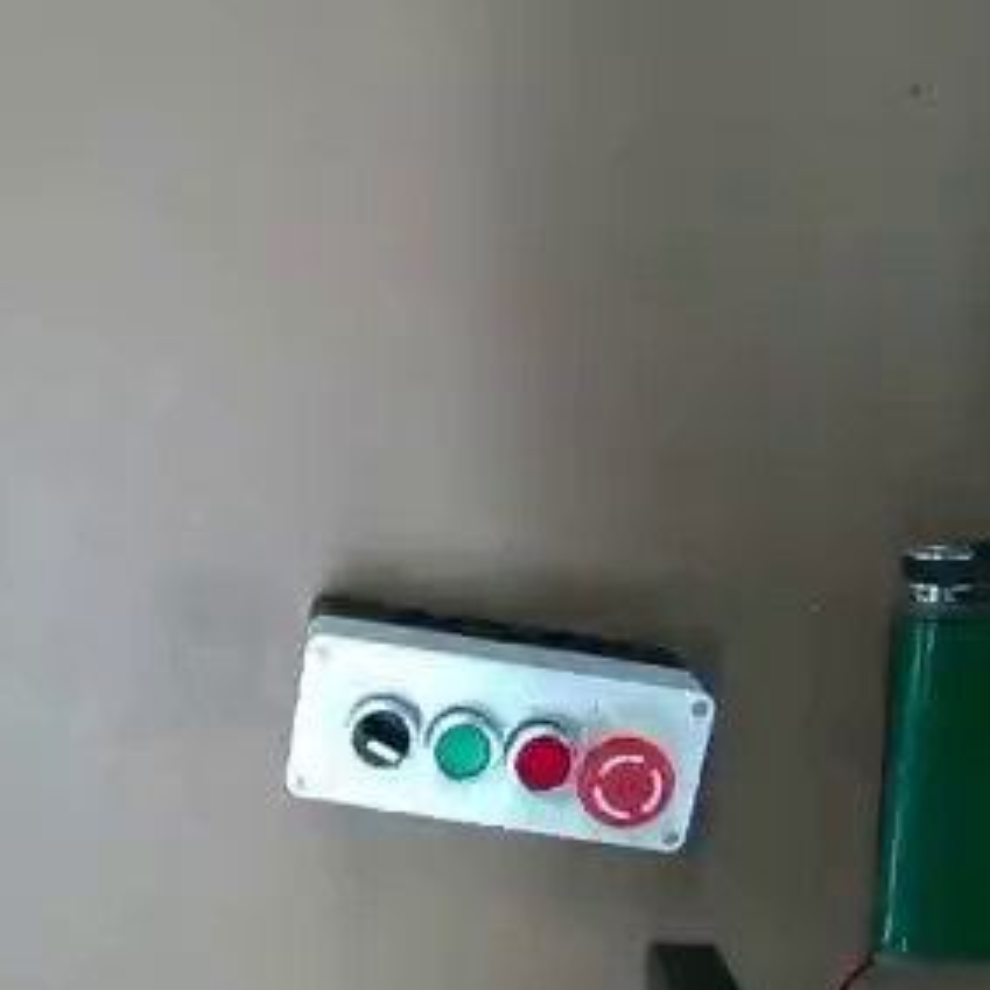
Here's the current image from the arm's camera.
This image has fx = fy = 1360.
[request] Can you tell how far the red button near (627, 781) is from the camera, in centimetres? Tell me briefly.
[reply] The camera is separated from the red button near (627, 781) by 54 centimetres.
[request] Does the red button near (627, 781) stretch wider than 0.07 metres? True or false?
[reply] False
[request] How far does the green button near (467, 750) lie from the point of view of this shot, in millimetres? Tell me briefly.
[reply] Relative to the camera, the green button near (467, 750) sits at a depth of 552 millimetres.
